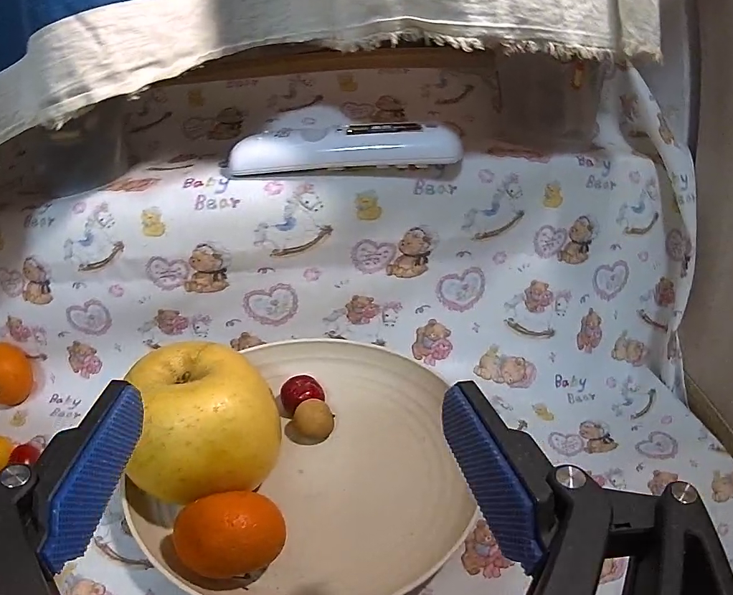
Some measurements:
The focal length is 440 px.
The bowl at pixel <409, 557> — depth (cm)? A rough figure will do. The depth is 18 cm.
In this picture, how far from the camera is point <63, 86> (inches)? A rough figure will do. Estimated at 6 in.
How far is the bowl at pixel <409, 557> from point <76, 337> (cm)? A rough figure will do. That's roughly 27 cm.
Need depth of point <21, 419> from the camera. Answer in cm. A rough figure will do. Looks like 25 cm.
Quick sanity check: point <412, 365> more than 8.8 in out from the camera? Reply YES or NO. YES.
